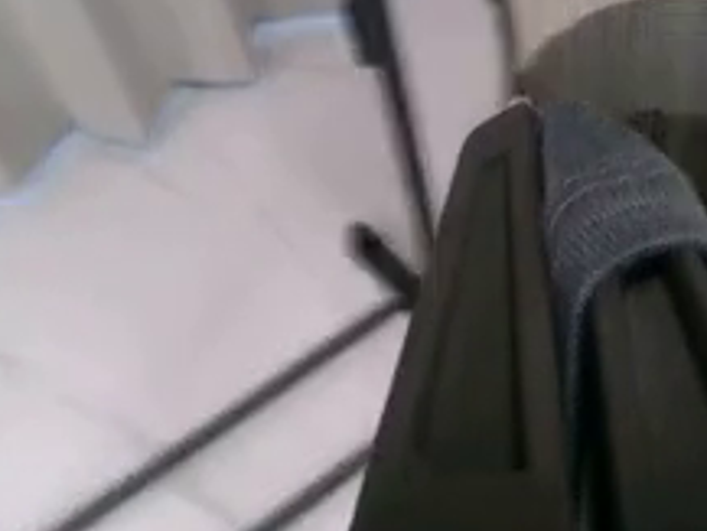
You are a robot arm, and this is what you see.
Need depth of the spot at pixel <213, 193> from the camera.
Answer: ~1479 mm
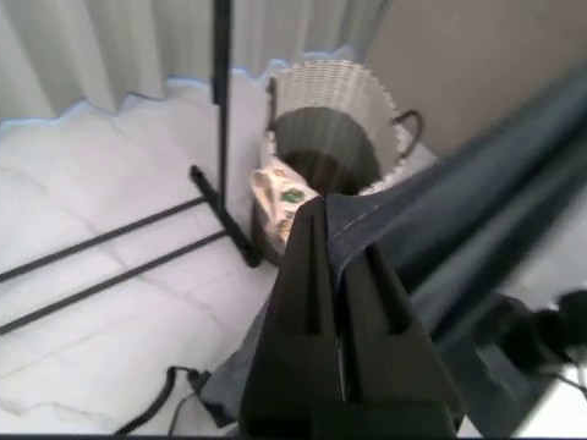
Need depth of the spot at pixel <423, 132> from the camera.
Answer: ~1564 mm
